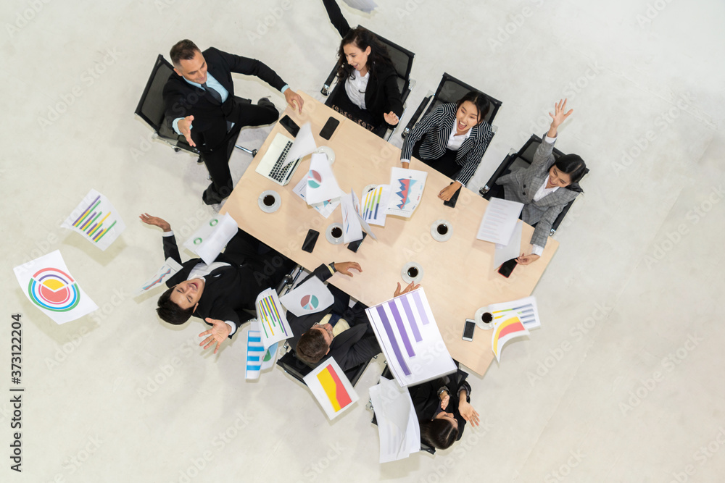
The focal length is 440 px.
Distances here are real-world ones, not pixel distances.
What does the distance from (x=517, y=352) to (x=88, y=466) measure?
3164 mm

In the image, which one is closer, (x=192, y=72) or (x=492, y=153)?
(x=192, y=72)

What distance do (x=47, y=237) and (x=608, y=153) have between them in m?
4.19

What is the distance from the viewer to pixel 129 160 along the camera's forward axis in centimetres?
324

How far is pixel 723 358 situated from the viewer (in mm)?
3189

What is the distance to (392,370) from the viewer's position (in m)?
2.22

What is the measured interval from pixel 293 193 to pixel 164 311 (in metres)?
0.92

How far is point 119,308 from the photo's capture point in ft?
10.4

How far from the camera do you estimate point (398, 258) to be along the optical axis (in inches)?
97.7

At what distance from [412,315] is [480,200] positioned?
80 centimetres

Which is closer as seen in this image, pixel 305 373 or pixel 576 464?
pixel 305 373

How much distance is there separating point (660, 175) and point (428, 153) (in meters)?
1.89

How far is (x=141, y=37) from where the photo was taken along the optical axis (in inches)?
130

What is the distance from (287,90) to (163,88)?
69cm

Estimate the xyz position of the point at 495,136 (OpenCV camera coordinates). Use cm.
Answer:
(101, -80, 332)

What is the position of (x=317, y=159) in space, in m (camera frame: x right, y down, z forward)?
(-0.24, -0.45, 2.38)

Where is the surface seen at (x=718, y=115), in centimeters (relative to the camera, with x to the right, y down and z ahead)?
(270, -96, 332)

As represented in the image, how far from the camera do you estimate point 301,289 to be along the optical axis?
7.88 ft

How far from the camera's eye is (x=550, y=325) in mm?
3203

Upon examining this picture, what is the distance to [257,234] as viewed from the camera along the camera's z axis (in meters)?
2.47

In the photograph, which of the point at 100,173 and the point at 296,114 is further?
the point at 100,173
